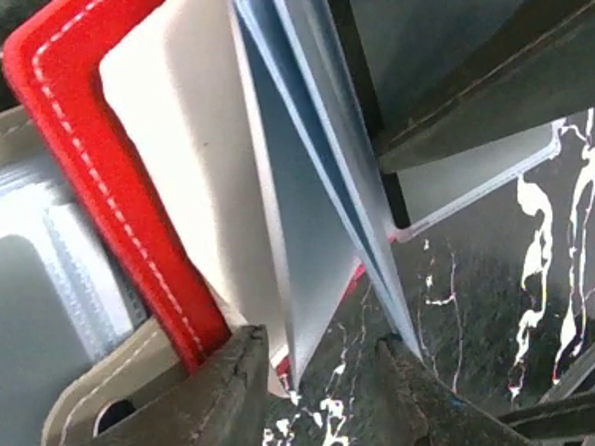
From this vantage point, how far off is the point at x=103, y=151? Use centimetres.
10.8 cm
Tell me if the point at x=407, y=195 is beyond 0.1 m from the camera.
yes
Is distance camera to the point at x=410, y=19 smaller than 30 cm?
yes
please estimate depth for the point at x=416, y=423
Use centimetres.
8.9 cm
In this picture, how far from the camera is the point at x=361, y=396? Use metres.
0.211 m
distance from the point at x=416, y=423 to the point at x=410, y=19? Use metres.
0.099 m
